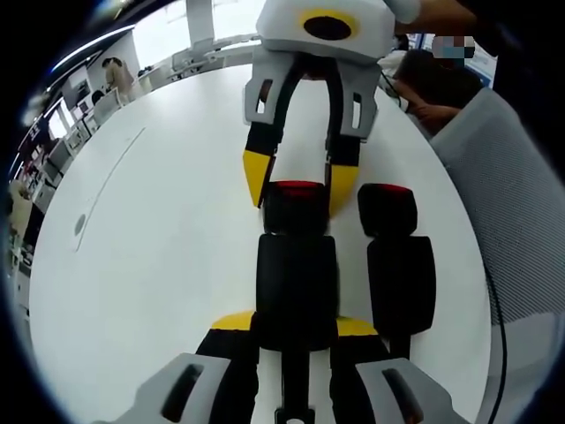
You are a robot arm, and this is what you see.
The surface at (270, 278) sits 4 inches from the camera.
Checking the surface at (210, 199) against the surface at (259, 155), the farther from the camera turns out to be the surface at (210, 199).
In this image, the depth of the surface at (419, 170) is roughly 8 inches.
